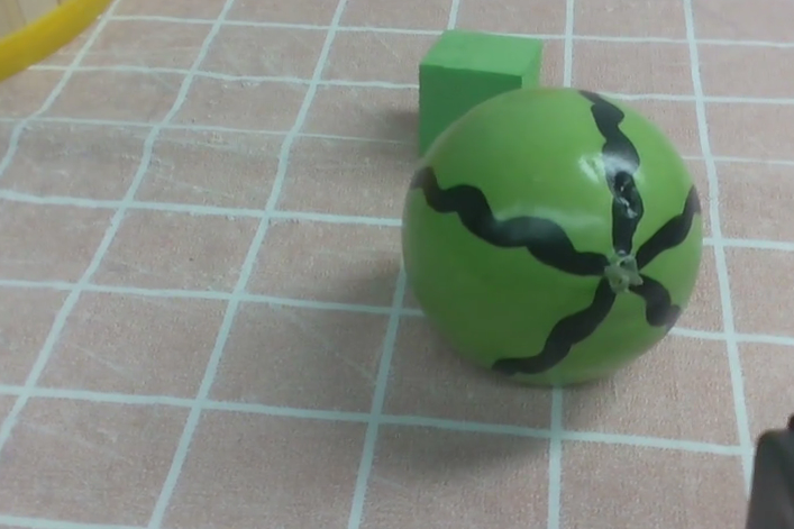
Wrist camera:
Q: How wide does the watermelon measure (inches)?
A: 3 in
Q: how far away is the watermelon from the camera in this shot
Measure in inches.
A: 9 in
